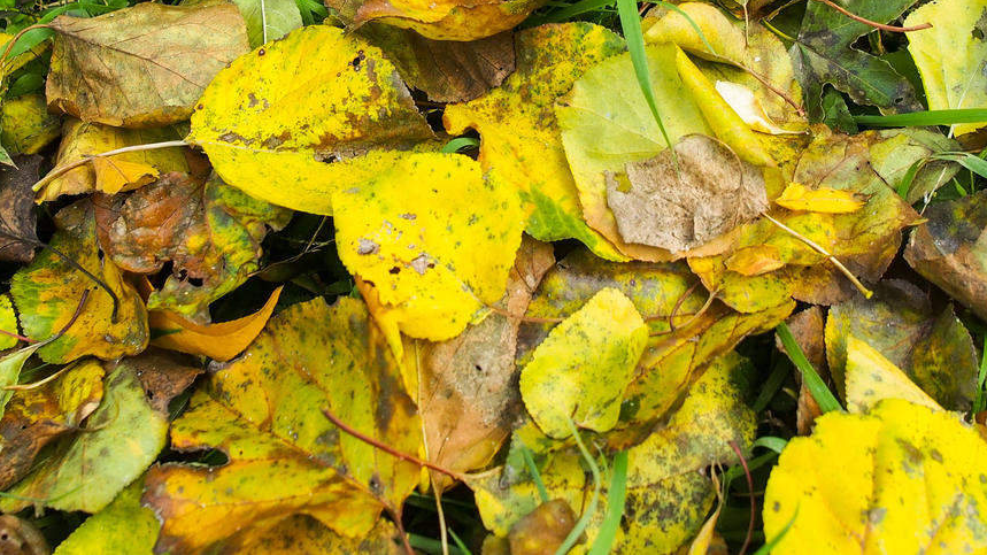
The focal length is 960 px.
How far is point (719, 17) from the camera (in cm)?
28.5
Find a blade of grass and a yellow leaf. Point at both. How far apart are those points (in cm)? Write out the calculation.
Blade of grass: at (629, 14), depth ≈ 26.0 cm
Yellow leaf: at (307, 117), depth ≈ 27.0 cm
Difference in the image plane ≈ 9.4 cm
Depth difference = 27.0 - 26.0 = 1.0 cm
Distance = √(difference in the image plane² + depth difference²) = √(9.4² + 1.0²) = 9.5 cm
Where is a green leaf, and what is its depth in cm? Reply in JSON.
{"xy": [265, 2], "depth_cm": 29.8}
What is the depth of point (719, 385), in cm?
26.1
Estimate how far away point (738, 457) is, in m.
0.253
